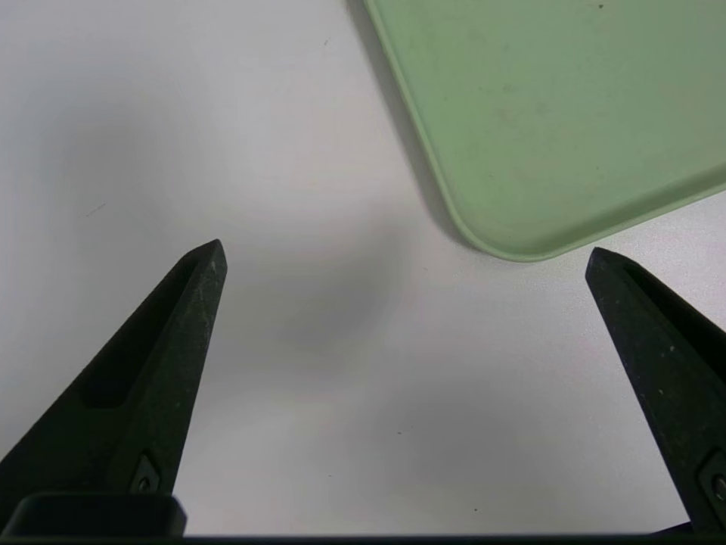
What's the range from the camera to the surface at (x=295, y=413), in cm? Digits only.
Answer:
22.9
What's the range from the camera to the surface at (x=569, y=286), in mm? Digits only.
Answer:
214
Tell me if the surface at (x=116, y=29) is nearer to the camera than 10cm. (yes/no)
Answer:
no
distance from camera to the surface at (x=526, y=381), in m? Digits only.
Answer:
0.220
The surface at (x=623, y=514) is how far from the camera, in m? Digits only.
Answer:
0.223
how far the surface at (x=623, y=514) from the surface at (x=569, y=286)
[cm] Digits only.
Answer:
11.1
